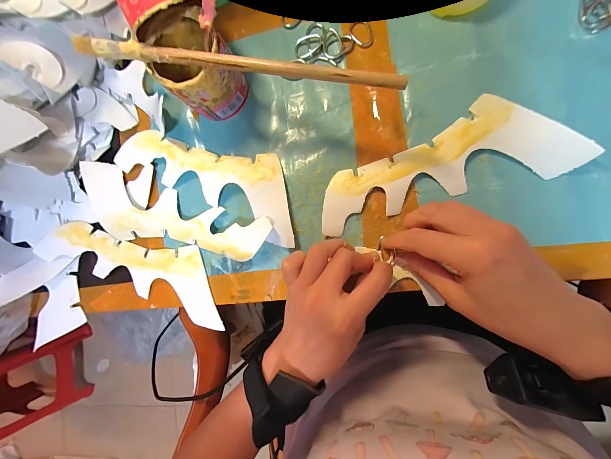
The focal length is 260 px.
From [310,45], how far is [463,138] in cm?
17.1

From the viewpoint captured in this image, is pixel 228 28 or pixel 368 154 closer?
pixel 368 154

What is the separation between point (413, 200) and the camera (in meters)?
0.243

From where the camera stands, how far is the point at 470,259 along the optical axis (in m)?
0.166

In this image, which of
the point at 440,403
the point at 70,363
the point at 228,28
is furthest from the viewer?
the point at 70,363

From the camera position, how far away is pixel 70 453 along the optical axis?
3.648 feet

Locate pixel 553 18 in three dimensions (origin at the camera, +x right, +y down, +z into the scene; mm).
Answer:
(211, -179, 219)

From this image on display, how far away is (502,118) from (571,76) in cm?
6.9

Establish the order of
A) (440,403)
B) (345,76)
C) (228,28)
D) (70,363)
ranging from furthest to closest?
(70,363)
(228,28)
(440,403)
(345,76)

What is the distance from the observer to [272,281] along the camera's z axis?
268mm

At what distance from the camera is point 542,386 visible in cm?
18.3

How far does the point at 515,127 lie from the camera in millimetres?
219

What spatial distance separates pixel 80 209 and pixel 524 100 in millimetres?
463

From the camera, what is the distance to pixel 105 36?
237 mm

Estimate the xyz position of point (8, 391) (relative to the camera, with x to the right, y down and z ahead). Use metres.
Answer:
(-1.245, 0.679, 1.074)

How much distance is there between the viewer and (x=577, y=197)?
222 mm

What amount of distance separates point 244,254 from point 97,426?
1484 mm

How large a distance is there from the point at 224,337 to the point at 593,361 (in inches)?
14.93

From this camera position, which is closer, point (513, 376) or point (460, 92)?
point (513, 376)

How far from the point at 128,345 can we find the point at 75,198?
0.887 meters

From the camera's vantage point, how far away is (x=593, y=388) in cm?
16.2

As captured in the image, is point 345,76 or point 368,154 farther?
point 368,154

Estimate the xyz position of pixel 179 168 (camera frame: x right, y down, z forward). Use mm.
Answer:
(-133, -64, 272)
